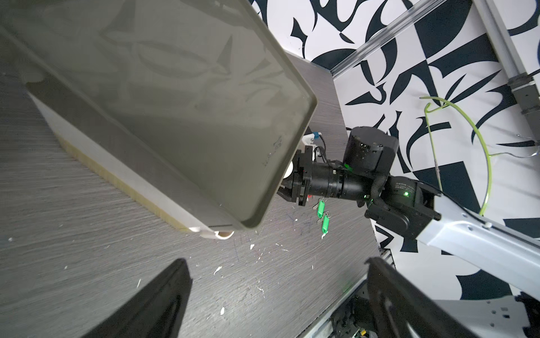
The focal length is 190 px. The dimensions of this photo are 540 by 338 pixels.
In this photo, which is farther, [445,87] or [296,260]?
[445,87]

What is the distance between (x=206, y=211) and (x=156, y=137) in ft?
0.22

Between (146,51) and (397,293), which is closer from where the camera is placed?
(397,293)

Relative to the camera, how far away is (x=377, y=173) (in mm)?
284

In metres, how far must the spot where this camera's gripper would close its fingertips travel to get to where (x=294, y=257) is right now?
0.38

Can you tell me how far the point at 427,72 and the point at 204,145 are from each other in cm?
78.7

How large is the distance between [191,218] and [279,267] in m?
0.28

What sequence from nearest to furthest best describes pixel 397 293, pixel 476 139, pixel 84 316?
1. pixel 397 293
2. pixel 84 316
3. pixel 476 139

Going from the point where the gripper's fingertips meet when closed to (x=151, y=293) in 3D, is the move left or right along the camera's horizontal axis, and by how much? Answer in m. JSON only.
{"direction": "left", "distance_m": 0.047}

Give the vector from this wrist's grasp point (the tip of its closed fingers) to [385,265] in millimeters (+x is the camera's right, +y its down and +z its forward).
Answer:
(48, -8, -12)

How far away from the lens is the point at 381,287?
81 mm

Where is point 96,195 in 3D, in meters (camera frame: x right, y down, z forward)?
(-0.242, 0.042, 0.254)

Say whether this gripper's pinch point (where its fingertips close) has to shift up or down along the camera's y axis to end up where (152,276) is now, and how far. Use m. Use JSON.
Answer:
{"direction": "down", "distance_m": 0.102}

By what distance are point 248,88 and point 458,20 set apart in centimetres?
76.2

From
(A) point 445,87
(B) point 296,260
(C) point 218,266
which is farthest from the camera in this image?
(A) point 445,87

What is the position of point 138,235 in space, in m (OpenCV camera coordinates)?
(-0.198, 0.098, 0.273)

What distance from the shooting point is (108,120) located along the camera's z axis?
11.5 cm

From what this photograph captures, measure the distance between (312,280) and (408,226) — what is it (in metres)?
0.28

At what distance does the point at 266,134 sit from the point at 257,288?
0.31 m

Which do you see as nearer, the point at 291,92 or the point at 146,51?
the point at 146,51

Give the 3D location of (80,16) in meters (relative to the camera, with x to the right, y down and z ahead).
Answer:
(-0.124, -0.086, 0.119)

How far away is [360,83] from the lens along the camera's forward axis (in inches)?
31.39

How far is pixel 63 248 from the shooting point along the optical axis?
225 millimetres

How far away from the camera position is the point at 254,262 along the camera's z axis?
0.38m

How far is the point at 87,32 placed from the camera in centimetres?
11.9

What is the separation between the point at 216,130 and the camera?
0.16 m

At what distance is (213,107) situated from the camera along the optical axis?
0.16 metres
